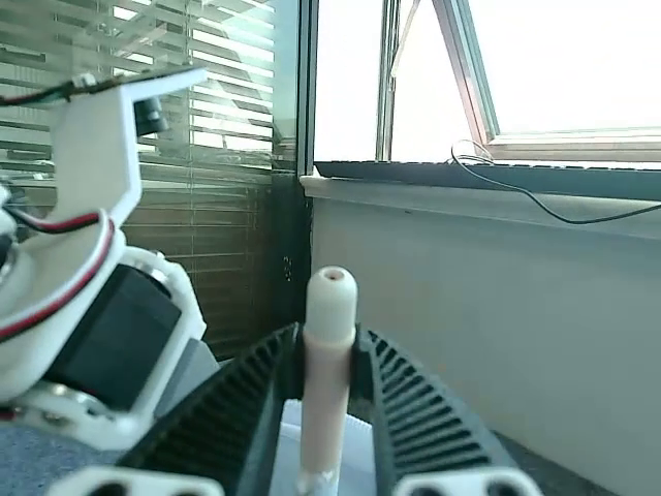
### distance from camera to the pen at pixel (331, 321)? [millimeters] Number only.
111

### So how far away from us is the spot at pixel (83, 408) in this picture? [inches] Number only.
4.7

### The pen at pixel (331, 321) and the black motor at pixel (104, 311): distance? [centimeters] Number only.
6.0

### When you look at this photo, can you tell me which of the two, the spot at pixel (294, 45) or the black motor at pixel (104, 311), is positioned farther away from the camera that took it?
spot at pixel (294, 45)

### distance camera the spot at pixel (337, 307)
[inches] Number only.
4.3

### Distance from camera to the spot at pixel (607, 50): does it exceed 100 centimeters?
No

